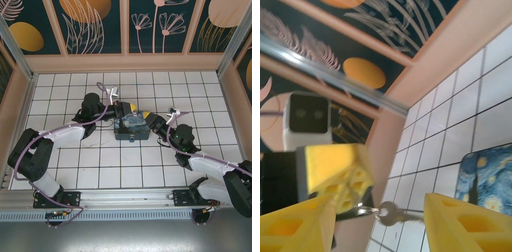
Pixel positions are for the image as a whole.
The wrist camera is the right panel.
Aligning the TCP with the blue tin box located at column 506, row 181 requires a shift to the right.
